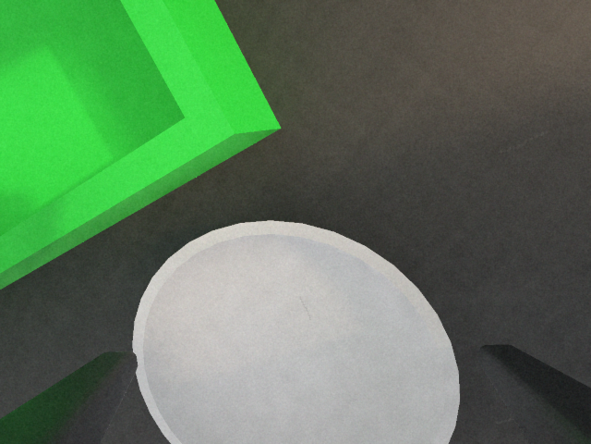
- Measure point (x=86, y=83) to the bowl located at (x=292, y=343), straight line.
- 9 centimetres
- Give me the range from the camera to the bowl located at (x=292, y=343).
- 11 centimetres
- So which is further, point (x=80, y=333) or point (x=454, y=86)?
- Point (x=80, y=333)
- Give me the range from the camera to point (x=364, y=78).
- 9 centimetres
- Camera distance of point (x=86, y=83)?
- 11 centimetres
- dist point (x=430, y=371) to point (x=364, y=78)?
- 7 centimetres
